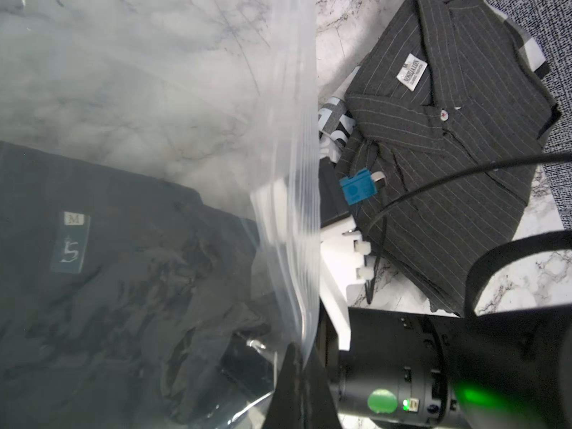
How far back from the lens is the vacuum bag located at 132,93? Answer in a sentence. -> I'd estimate 7.7 inches.
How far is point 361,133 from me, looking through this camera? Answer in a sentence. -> I'd estimate 9.0 inches.
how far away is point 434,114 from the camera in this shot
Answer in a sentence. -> It's roughly 9.8 inches from the lens.
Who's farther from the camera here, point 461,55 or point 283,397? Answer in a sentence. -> It would be point 461,55.
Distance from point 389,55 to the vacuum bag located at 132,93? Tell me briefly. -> Around 9.4 inches, point to point.
